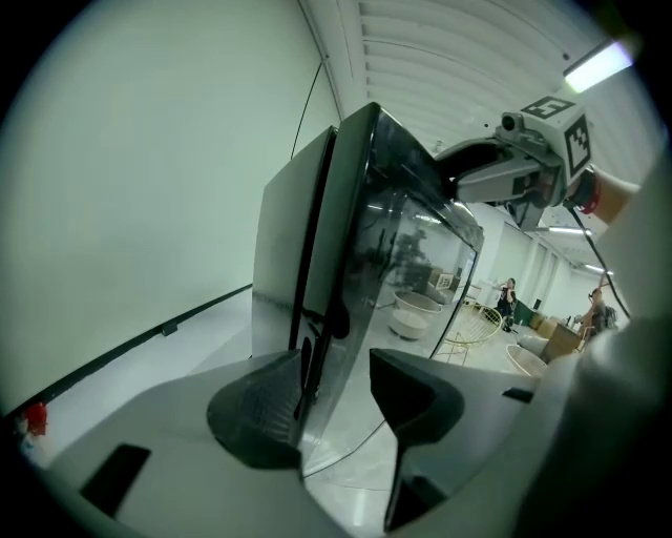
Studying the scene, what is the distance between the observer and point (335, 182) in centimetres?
9.7

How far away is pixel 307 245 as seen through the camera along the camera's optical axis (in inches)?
4.59

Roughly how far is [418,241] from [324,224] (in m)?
0.079

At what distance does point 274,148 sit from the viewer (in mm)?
848

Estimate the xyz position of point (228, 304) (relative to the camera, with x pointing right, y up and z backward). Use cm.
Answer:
(-69.1, -21.4, -89.9)

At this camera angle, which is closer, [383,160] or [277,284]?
[383,160]

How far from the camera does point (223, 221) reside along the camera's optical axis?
27.03 inches

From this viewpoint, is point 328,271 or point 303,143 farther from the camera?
point 303,143

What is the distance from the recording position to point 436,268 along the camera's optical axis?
0.495 ft

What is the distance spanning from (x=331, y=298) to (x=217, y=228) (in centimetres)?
84.4

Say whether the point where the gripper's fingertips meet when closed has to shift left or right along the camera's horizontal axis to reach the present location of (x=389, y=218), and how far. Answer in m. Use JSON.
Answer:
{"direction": "right", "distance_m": 0.027}

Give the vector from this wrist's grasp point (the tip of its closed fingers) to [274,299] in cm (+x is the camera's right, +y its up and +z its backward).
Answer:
(-7.5, 2.1, -5.7)

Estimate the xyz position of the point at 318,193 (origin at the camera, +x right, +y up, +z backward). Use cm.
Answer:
(-1.2, 5.7, -10.9)

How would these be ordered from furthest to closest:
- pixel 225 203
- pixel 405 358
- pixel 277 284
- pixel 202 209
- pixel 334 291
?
pixel 225 203 → pixel 202 209 → pixel 277 284 → pixel 334 291 → pixel 405 358

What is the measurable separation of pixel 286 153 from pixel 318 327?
51.24 inches

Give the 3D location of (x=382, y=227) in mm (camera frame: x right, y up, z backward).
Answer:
(30, 28, -98)

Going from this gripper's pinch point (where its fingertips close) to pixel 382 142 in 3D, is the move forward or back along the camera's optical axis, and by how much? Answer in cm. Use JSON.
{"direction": "back", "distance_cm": 3.1}

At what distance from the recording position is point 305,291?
0.116 metres

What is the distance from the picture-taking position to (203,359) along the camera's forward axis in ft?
1.678

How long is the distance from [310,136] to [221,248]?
1.294 m

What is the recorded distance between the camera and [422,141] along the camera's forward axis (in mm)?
2103

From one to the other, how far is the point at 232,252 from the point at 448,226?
97.2 cm

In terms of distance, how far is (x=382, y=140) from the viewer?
0.257ft

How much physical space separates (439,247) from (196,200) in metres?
0.828

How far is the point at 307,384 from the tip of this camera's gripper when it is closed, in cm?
4.7

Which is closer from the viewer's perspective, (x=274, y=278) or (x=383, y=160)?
(x=383, y=160)

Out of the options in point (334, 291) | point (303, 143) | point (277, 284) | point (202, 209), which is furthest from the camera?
point (303, 143)
